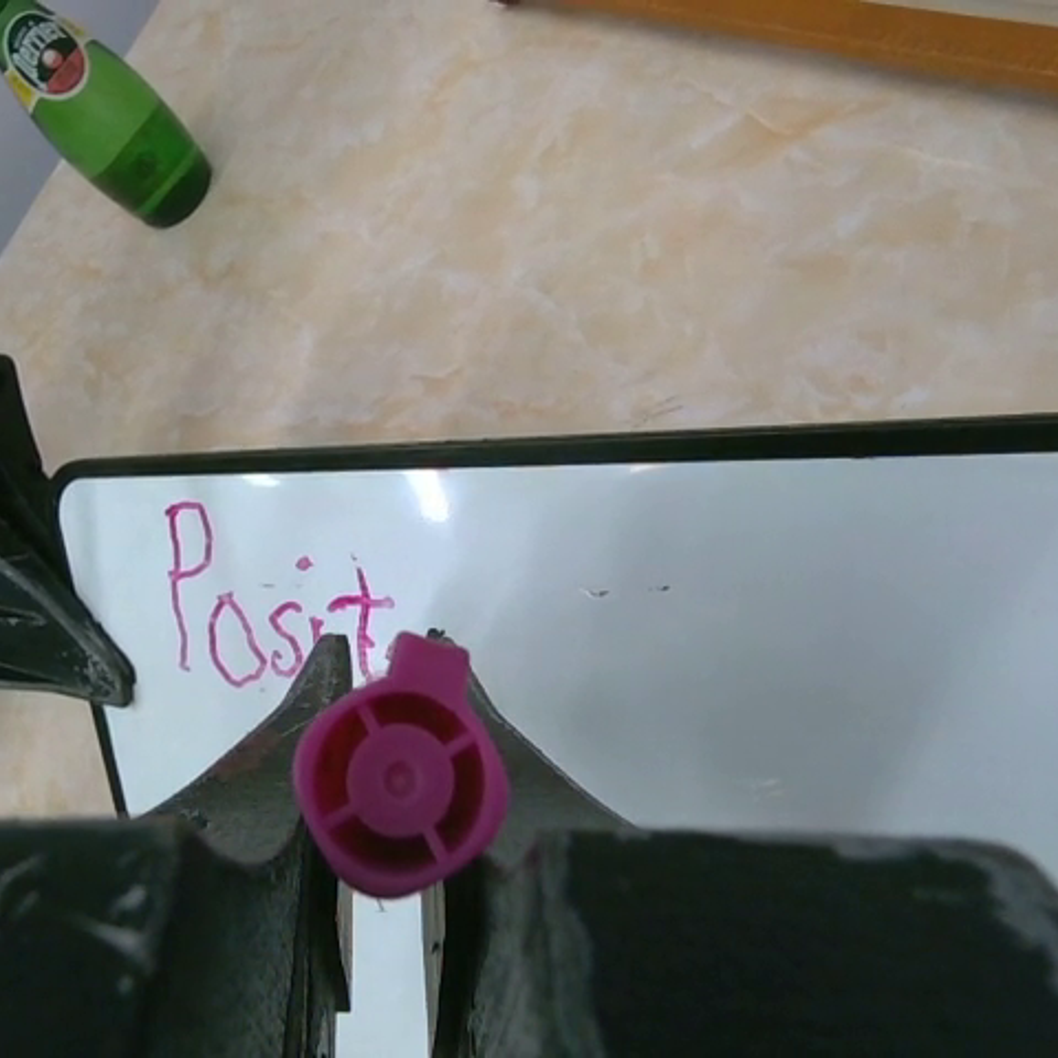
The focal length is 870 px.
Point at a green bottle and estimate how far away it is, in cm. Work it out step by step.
Pixel: (98, 111)
Endpoints: (46, 132), (119, 59)
Span in the image = √((119 − 46)² + (132 − 59)²) = 103 px
Physical span ≈ 6.0 cm
Depth = focal length × physical span ÷ span in the image = 870 × 6.0 ÷ 103 = 50.7 cm
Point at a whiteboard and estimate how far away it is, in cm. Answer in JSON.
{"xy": [754, 644], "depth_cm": 16.3}
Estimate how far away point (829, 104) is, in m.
0.349
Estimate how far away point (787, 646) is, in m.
0.160
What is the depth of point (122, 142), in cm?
50.8
